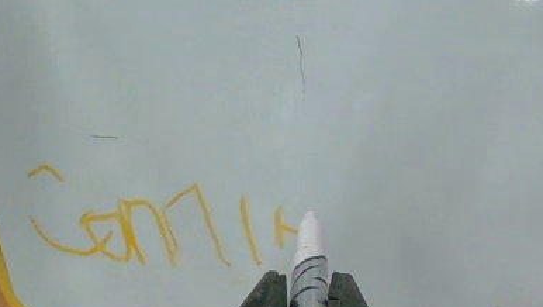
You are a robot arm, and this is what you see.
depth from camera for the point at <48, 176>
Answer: 28.0 cm
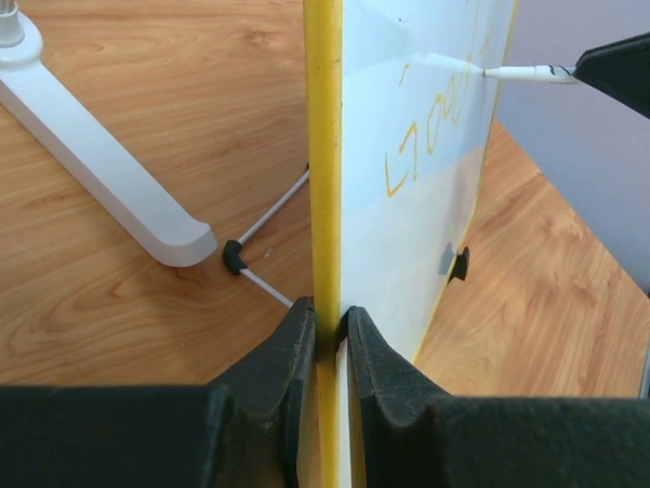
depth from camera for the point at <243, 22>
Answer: 47.6 cm
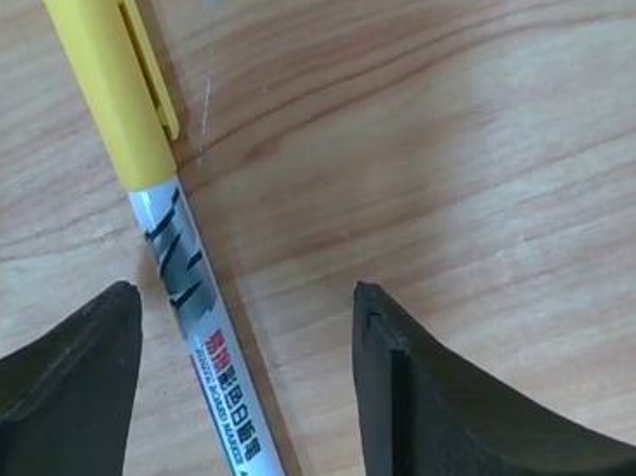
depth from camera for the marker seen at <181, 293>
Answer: 14.3 cm
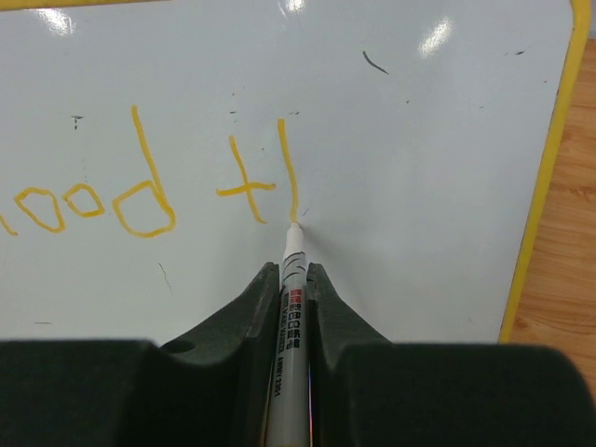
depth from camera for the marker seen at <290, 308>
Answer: 11.7 cm
